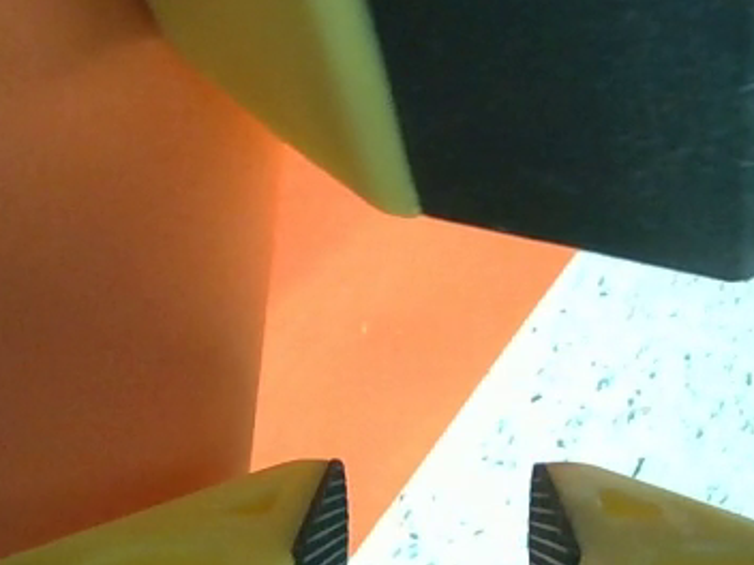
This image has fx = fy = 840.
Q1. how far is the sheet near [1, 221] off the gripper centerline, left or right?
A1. Left by 4.7 cm.

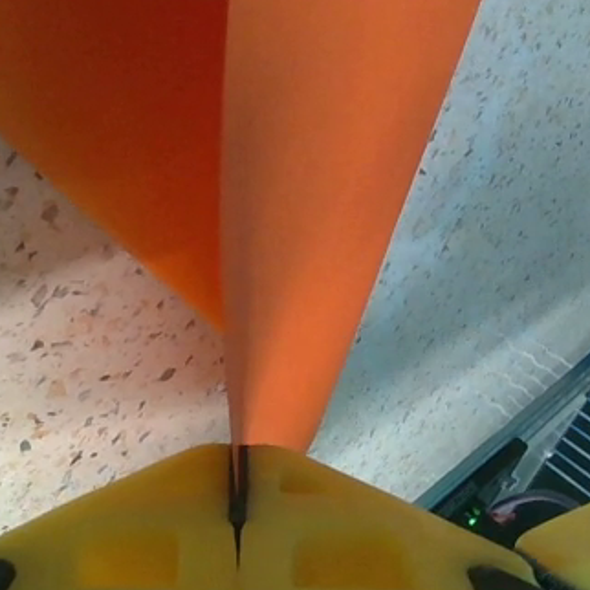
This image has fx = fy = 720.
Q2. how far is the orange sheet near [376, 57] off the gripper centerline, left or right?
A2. Right by 2.3 cm.

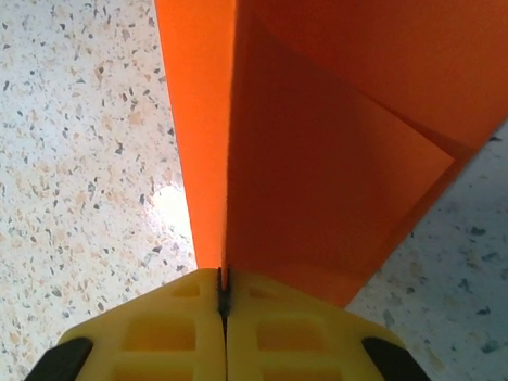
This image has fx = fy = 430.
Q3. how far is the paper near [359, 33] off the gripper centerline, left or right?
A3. Right by 3.0 cm.

